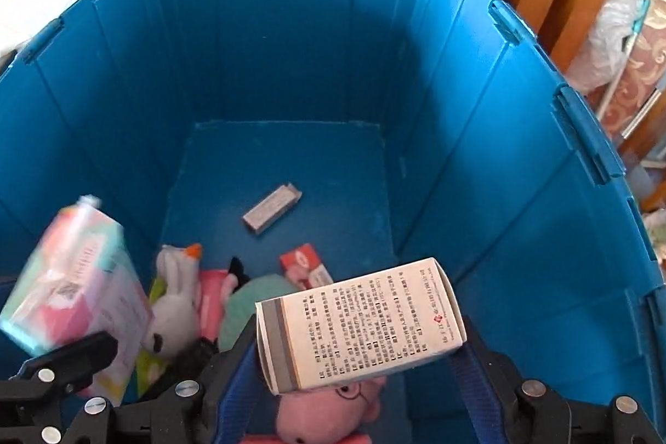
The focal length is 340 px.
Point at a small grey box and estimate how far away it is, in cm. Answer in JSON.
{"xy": [272, 209], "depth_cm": 41.5}
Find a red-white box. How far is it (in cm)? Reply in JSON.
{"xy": [308, 266], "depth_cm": 37.4}
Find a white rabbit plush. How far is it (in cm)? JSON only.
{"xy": [176, 296], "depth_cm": 30.0}
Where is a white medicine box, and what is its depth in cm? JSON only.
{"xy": [363, 324], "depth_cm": 9.5}
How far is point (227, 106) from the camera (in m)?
0.476
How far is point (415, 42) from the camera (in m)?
0.370
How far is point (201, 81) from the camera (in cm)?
43.0
